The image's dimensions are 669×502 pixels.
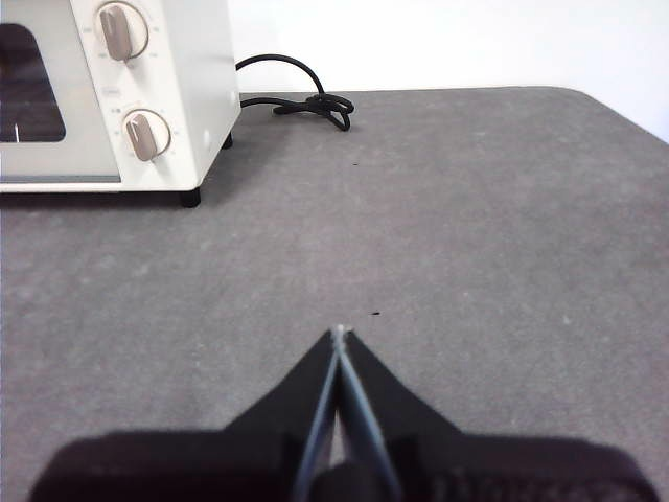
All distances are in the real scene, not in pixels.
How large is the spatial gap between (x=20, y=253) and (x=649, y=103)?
87.8 centimetres

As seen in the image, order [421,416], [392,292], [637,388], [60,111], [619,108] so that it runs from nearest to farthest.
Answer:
[421,416]
[637,388]
[392,292]
[60,111]
[619,108]

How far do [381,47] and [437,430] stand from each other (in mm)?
733

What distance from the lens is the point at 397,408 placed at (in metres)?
0.09

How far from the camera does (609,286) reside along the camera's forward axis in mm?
340

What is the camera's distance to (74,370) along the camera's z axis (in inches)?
10.86

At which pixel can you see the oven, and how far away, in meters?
[115,94], 0.357 meters

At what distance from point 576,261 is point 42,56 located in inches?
16.81

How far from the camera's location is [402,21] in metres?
0.71

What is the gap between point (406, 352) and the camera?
0.29 metres

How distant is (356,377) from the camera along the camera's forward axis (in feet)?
0.33

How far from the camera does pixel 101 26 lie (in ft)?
1.08

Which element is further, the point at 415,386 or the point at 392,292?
the point at 392,292

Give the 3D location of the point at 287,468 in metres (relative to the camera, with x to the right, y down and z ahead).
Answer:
(-0.007, 0.029, 0.062)

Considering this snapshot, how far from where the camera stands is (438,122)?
0.63 m

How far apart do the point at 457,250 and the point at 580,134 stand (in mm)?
328

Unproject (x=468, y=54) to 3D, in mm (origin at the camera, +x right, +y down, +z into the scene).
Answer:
(196, -304, 738)
